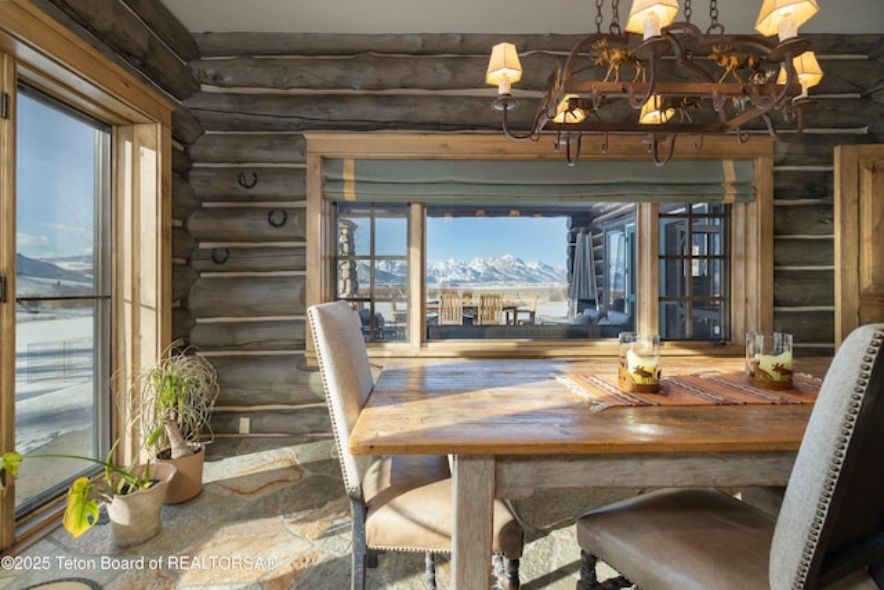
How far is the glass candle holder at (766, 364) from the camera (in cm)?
171.9
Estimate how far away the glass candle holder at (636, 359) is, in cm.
167.1
